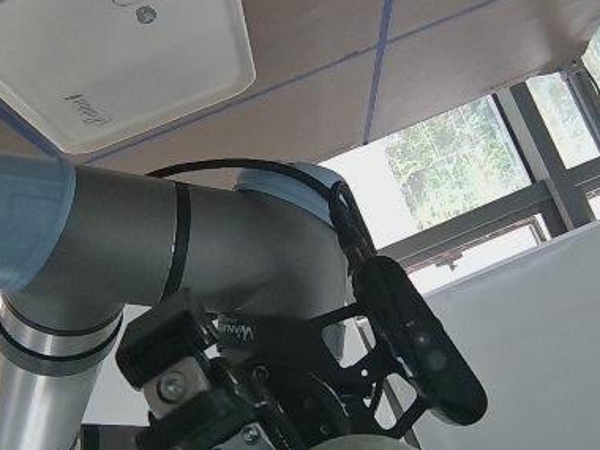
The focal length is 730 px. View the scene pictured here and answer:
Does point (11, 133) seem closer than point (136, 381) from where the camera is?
No

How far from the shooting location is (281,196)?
0.428 m

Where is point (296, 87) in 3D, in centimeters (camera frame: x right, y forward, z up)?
(-0.5, 91.3, 16.8)

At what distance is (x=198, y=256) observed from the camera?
15.68 inches

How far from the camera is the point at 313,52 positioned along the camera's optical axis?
2.751 feet

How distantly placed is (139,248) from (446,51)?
27.87 inches

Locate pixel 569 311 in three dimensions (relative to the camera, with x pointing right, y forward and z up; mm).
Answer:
(877, 2354, -283)

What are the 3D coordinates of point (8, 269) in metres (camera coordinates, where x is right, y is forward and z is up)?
(-0.148, 0.377, -0.023)

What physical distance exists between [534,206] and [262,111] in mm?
1920

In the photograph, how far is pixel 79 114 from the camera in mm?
758

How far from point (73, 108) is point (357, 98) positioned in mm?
429

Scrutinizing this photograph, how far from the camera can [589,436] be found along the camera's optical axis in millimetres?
2293

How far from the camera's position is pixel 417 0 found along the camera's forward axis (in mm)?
812

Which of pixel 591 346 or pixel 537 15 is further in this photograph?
pixel 591 346

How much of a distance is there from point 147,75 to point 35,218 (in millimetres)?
389

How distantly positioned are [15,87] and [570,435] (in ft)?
7.013

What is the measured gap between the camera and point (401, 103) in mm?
1134

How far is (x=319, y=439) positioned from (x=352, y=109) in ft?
2.656

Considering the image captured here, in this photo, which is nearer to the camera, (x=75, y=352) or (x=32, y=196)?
(x=32, y=196)

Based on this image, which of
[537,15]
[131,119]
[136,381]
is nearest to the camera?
[136,381]

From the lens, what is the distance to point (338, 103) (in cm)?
102.8

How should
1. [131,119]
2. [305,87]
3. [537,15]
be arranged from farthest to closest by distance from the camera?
1. [537,15]
2. [305,87]
3. [131,119]

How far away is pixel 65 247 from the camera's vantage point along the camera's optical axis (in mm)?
380
